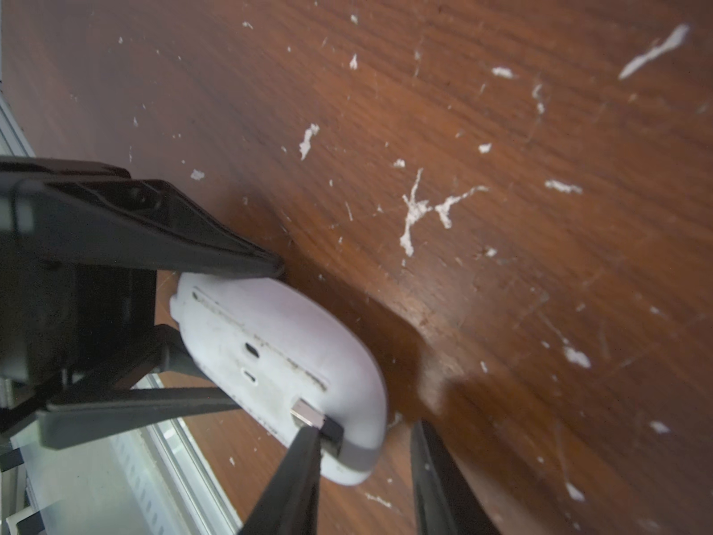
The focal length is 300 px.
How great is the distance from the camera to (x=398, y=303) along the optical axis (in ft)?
0.349

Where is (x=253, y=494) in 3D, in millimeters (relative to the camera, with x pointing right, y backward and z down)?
(-58, -166, 118)

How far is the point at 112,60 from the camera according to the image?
0.691 ft

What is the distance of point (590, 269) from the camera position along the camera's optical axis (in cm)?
7.7

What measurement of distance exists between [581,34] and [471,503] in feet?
0.341

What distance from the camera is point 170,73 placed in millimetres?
171

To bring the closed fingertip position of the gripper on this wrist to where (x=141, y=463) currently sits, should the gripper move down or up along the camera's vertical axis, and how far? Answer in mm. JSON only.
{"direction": "down", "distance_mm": 110}

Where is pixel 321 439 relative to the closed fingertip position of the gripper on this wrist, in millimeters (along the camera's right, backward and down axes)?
(-11, 2, -1)

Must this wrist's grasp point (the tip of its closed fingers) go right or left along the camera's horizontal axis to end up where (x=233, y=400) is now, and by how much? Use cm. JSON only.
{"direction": "left", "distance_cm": 5.4}

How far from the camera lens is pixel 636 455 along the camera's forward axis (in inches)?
2.97

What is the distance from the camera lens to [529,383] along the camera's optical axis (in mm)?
87

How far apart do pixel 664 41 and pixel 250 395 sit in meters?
0.148

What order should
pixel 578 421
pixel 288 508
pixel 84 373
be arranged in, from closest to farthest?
1. pixel 288 508
2. pixel 578 421
3. pixel 84 373

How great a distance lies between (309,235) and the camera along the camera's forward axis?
12.5cm

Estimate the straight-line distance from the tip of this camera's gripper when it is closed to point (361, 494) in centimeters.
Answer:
4.7

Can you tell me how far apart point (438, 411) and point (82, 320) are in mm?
149

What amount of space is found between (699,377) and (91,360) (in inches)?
8.25

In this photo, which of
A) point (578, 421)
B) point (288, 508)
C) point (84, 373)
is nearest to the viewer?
point (288, 508)

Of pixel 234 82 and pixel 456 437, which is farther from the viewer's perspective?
pixel 234 82

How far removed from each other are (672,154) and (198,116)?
0.615 ft

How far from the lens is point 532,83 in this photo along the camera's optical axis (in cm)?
8.0

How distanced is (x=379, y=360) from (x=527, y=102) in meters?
0.089

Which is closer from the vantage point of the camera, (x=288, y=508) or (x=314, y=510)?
(x=288, y=508)

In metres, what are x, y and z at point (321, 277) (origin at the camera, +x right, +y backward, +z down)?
(-0.014, -0.124, 0.004)

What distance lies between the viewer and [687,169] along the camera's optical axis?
66mm

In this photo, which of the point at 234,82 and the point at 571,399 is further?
the point at 234,82

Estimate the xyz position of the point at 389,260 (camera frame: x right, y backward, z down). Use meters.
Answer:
(0.012, -0.107, -0.002)
